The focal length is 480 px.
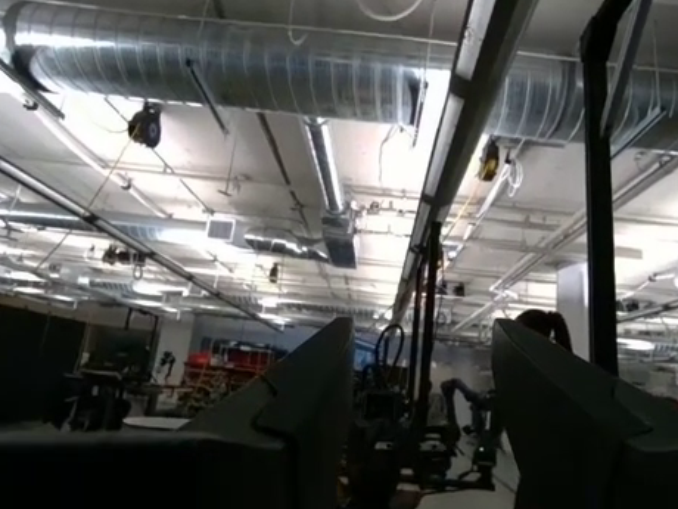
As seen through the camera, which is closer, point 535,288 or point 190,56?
point 190,56

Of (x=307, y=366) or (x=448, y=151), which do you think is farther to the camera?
(x=448, y=151)

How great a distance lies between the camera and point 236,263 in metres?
5.66

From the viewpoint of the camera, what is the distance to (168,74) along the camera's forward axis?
251.1 cm

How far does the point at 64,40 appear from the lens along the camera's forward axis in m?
2.48

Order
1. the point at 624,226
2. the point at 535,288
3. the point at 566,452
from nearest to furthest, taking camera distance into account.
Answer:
1. the point at 566,452
2. the point at 624,226
3. the point at 535,288

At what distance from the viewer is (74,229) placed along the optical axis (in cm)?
523.8

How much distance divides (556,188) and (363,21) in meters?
2.21

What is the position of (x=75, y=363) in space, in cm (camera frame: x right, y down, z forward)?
(-262.5, 109.7, 504.0)

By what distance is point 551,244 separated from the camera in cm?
461.7

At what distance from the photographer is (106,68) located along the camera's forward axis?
255.7 centimetres

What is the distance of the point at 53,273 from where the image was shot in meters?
5.66

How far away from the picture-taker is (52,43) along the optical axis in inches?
98.11

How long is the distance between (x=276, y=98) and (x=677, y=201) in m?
3.12

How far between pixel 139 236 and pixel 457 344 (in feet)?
12.00

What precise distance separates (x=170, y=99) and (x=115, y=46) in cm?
34.6

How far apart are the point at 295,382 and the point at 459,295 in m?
5.51

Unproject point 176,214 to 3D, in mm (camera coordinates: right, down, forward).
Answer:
(-1701, -419, 5230)

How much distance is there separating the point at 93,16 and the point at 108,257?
359.9 cm

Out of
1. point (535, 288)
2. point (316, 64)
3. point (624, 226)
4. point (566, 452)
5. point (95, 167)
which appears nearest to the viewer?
point (566, 452)

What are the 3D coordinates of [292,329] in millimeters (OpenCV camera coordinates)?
(-514, 855, 5507)

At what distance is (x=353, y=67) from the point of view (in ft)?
7.52
